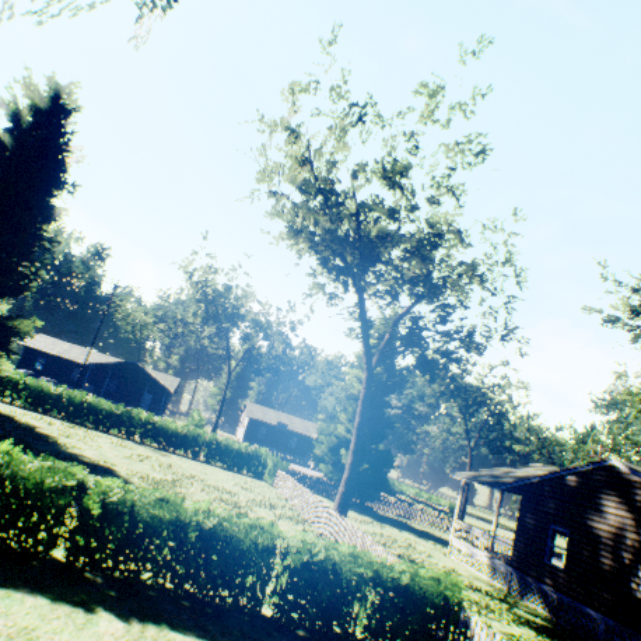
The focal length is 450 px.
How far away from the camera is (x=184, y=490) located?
19.9 metres

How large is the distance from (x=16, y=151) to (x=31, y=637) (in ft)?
91.1

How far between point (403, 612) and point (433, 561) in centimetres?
1465

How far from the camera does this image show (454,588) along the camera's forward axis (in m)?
10.4

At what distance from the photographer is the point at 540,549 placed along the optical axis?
20822 mm

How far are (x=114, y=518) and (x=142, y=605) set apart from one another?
1.69 m

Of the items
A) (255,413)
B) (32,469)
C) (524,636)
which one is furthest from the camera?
(255,413)

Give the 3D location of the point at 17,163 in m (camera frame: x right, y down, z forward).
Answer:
(-17.30, -8.91, 23.97)

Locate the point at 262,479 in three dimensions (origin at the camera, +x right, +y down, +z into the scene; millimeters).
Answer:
(-4582, 12215, 33635)

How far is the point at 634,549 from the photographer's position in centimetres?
1721

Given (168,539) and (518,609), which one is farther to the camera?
(518,609)

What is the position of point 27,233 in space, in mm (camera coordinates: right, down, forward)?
(-17441, -5132, 24941)

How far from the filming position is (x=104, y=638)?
6.65 metres

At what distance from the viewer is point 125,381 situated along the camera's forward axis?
195ft

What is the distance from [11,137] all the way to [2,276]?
8124 millimetres

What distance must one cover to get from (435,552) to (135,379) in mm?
47066

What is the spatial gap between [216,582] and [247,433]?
59396 mm

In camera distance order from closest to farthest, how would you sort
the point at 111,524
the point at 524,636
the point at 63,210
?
the point at 111,524 → the point at 524,636 → the point at 63,210

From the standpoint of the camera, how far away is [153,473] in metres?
21.4

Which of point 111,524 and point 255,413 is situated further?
point 255,413

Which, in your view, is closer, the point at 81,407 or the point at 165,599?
the point at 165,599

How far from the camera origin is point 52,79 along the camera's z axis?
2686 cm

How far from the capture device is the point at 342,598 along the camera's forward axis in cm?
959
